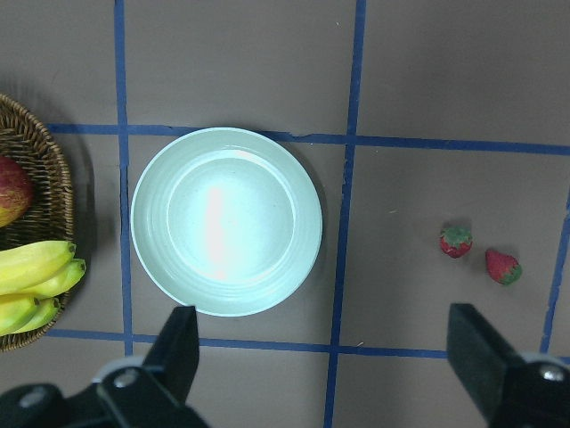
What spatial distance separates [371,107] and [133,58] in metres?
0.247

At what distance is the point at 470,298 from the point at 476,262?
42 mm

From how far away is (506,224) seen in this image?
446mm

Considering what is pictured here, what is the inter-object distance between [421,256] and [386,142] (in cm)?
13.1

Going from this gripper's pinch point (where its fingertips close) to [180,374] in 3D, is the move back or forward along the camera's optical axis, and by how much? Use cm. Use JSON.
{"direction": "back", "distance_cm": 3.7}

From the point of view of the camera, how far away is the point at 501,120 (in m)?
0.425

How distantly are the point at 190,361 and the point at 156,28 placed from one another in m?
0.379

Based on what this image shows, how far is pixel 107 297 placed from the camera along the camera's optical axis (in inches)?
18.58

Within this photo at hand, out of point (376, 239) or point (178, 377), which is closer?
point (178, 377)

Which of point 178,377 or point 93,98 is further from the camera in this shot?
point 93,98

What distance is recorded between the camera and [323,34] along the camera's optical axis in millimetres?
412

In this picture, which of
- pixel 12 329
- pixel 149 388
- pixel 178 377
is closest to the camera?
pixel 149 388

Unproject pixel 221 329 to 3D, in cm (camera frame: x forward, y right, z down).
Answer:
(47.7, -8.1, 13.4)

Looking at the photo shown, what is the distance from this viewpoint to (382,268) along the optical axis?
18.05 inches

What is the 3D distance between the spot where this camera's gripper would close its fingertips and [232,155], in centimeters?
29.6

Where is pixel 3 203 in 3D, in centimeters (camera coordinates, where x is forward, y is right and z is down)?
(39.1, -27.2, -0.8)

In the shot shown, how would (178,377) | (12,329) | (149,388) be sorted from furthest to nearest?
1. (12,329)
2. (178,377)
3. (149,388)

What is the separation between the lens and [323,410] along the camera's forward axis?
0.495 meters

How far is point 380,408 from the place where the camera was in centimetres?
49.3

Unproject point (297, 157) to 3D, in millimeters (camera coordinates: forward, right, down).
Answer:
(436, 6, -58)

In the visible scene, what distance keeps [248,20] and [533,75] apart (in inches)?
11.37

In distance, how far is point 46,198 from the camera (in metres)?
0.438

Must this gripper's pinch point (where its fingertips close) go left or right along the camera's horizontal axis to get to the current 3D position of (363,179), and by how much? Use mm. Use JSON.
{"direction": "right", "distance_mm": 64}

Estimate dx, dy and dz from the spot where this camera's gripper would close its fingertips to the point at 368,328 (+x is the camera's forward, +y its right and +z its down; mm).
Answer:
(314, 75, 93)

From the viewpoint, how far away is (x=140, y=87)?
42.6 centimetres

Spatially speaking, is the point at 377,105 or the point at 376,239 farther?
the point at 376,239

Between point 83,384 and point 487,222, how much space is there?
50.1 centimetres
